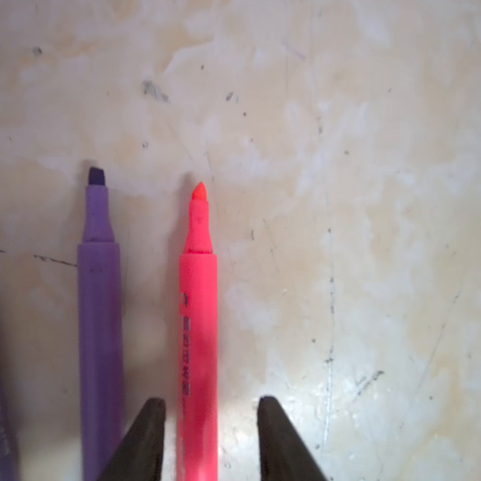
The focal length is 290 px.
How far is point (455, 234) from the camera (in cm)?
14.4
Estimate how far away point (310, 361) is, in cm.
13.0
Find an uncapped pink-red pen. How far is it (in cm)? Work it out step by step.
Position in the image: (196, 329)
Endpoints: (180, 347), (218, 347)
Span in the image = 218 - 180 = 38 px
Real span ≈ 1.4 cm
Depth = focal length * real span / span in the image = 290 * 1.4 / 38 = 10.7 cm
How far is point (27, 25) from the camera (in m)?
0.113
